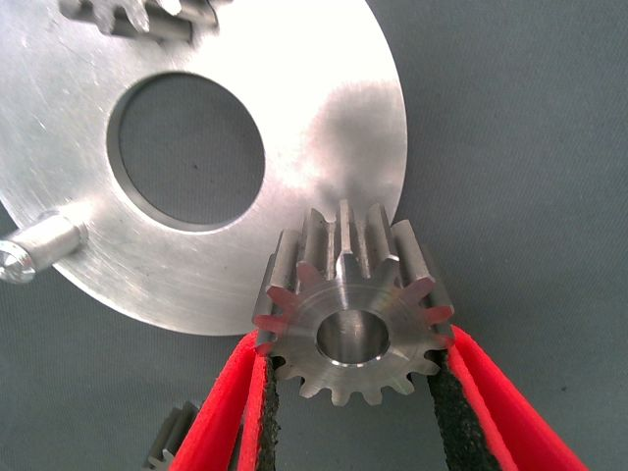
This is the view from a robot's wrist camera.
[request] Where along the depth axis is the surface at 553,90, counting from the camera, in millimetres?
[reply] The camera is 111 millimetres from the surface at 553,90.
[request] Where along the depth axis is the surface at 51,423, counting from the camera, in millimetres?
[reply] Roughly 181 millimetres.
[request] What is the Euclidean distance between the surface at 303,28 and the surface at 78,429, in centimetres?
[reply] They're about 20.2 centimetres apart.
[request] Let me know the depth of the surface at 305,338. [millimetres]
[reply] About 79 millimetres.
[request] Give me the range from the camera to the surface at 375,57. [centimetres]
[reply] Its depth is about 10.4 centimetres.
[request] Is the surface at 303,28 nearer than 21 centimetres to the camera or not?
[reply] Yep
